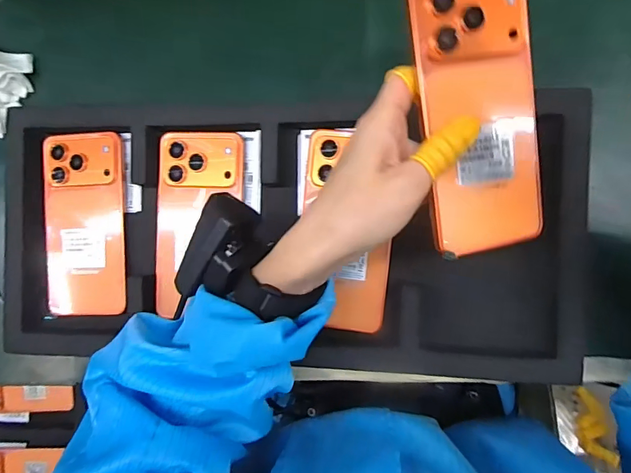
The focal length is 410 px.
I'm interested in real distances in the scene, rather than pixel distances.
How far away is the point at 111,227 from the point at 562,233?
0.374 metres

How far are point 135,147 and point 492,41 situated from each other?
290mm

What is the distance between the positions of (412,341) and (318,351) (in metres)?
0.074

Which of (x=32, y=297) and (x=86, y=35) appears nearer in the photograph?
(x=32, y=297)

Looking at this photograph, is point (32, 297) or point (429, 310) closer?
point (429, 310)

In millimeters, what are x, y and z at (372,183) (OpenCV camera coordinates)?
(32, -29, 226)

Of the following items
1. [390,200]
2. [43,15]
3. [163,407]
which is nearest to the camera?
[390,200]

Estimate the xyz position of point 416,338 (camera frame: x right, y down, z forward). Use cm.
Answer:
(7.9, 7.9, 32.0)

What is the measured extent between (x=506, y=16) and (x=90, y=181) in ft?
1.163

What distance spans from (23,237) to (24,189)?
4.3 cm

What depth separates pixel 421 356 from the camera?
0.317 m

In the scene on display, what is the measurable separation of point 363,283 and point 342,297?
0.83 inches

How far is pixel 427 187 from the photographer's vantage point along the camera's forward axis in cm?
23.0

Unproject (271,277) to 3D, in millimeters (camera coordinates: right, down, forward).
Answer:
(-26, 25, 253)

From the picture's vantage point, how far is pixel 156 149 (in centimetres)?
36.9

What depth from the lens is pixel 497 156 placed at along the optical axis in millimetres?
254

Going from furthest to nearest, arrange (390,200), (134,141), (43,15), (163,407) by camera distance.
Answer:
(43,15)
(134,141)
(163,407)
(390,200)

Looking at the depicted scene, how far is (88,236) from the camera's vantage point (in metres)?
0.378

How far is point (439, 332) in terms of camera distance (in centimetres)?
31.9

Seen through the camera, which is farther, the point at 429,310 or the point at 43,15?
the point at 43,15

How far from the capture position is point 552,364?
12.00 inches

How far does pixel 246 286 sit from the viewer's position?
0.258 metres

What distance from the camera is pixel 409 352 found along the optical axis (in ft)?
1.048
